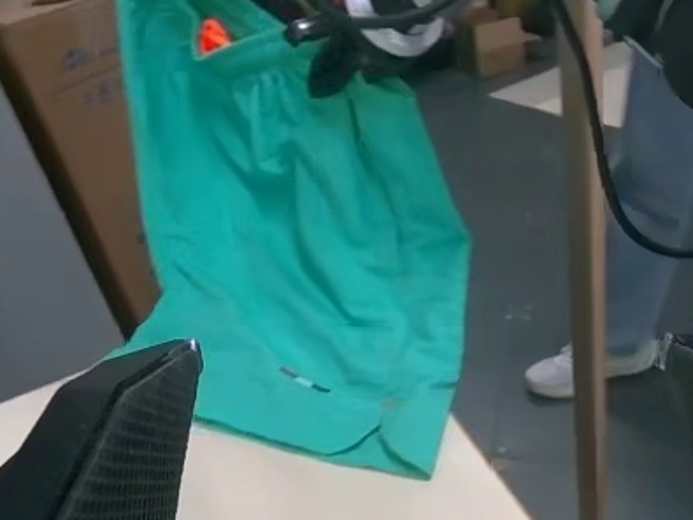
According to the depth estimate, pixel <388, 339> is 0.426 m from the camera.
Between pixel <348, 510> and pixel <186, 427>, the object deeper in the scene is pixel <348, 510>.
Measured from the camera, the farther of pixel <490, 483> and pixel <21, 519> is pixel <490, 483>.
